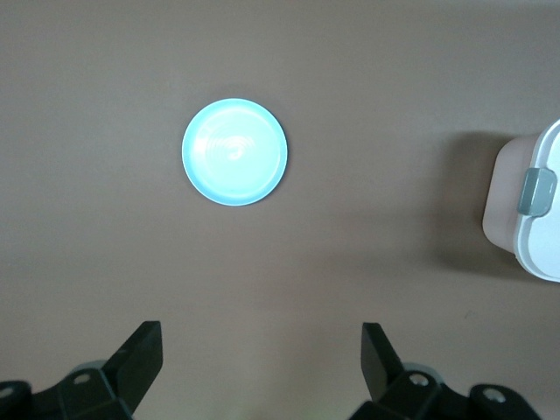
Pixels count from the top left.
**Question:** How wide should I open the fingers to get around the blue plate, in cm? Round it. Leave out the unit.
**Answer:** 19

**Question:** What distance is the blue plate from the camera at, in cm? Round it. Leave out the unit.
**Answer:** 61

